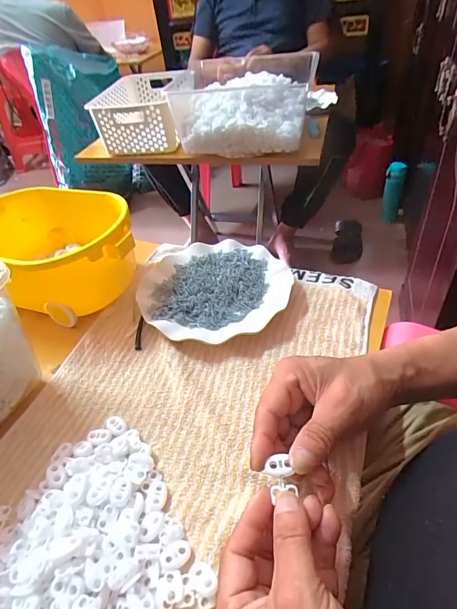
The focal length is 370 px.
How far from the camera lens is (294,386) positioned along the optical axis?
285 mm

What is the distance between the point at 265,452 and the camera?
0.265m

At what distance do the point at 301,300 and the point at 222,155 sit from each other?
51.1 cm

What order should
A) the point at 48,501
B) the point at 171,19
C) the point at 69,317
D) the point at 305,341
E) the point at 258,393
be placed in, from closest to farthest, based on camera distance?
the point at 48,501 < the point at 258,393 < the point at 305,341 < the point at 69,317 < the point at 171,19

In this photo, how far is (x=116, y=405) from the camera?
37.4 cm

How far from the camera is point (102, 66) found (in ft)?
4.926

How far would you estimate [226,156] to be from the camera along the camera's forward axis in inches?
32.89

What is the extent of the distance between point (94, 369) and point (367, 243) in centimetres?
126.2

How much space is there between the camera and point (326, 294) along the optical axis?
1.523ft

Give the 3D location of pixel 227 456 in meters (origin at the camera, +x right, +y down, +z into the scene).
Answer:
(-0.001, 0.130, 0.321)

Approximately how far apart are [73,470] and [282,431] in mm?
176

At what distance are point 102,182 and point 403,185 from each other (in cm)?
125.3

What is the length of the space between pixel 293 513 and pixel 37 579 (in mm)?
175

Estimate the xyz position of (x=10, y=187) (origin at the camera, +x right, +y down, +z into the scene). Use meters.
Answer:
(-1.355, -0.728, 2.322)

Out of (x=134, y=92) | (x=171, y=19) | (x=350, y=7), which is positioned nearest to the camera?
(x=134, y=92)

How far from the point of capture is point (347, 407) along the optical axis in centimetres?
26.4

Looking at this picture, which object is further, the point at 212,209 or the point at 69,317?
the point at 212,209

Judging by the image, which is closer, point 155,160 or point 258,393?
point 258,393

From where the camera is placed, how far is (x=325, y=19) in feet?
4.464

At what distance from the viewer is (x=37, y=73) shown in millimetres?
1374

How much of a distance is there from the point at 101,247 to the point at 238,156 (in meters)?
0.520

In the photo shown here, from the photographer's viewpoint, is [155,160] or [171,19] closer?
[155,160]

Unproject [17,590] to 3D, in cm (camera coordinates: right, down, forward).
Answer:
(-13.9, 18.8, 24.6)
